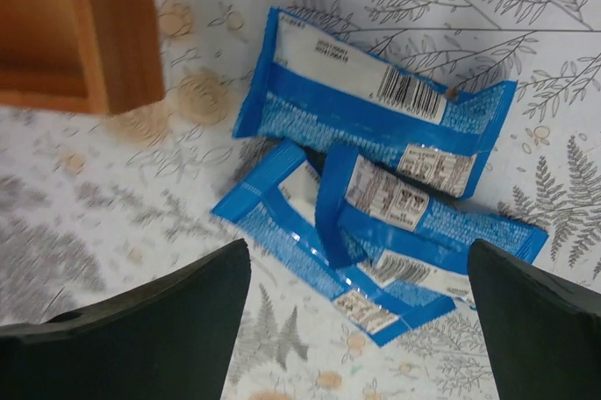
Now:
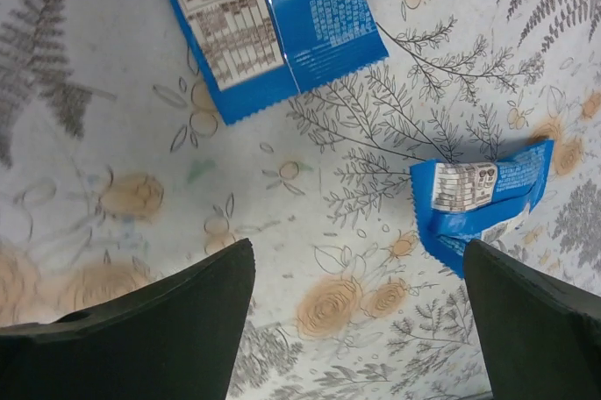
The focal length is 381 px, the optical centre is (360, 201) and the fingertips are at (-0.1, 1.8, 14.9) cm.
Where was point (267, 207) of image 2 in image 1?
[395, 384]
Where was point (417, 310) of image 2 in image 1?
out of view
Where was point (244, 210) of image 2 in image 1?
[383, 385]
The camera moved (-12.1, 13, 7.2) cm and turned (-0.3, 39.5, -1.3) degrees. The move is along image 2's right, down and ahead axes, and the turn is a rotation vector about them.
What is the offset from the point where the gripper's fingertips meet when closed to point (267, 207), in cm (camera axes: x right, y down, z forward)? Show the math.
In image 1: (395, 384)
Lens distortion: small
With the camera's turn undone = (395, 384) rotated by (0.3, -39.5, 1.3) degrees = (95, 417)
Parallax in y = 417 − 207 = 210 px
Pixels from centre = 417 − 201 = 216 px
Depth = (focal length × move down − pixels from centre × move ahead) / parallax = (381 × 13 − 216 × 7.2) / 210 = (4953 − 1555.2) / 210 = 3397.8 / 210 = 16.2 cm
Right of the camera = (x − centre x) × depth / focal length = (267 − 360) × 16.2 / 381 = -4.0 cm
Down from the camera = (y − centre y) × depth / focal length = (207 − 201) × 16.2 / 381 = 0.3 cm
Offset = (right, down, depth) − fingertips = (-4.0, 0.3, 16.2) − (-0.1, 1.8, 14.9) = (-3.9, -1.5, 1.3) cm
Between the fingers? no
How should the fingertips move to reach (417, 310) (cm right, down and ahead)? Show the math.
In image 1: out of view, so can't triangulate
Estimated depth ≈ 25.7 cm
Right of the camera = (x − centre x) × depth / focal length = (417 − 360) × 25.7 / 381 = 3.8 cm
Down from the camera = (y − centre y) × depth / focal length = (310 − 201) × 25.7 / 381 = 7.4 cm
Offset = (right, down, depth) − fingertips = (3.8, 7.4, 25.7) − (-0.1, 1.8, 14.9) = (3.9, 5.6, 10.8) cm
Between the fingers? no
